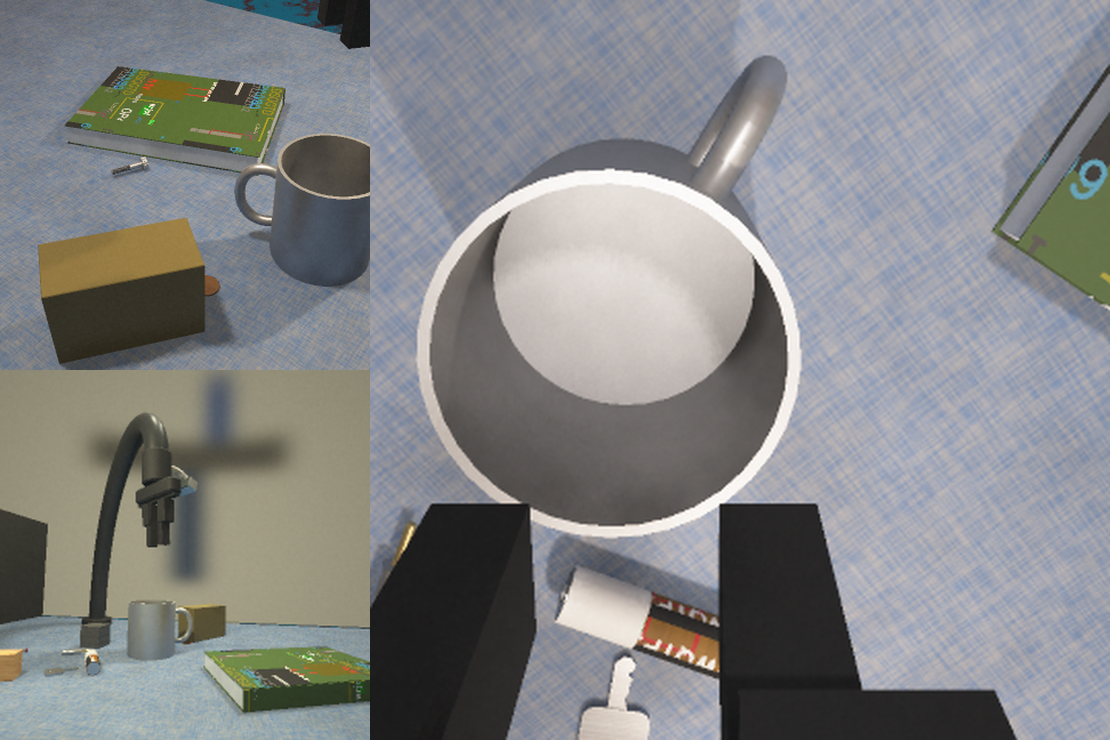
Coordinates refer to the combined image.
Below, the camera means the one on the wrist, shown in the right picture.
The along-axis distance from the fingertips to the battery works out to 0.187 metres.
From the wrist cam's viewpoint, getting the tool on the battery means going down.
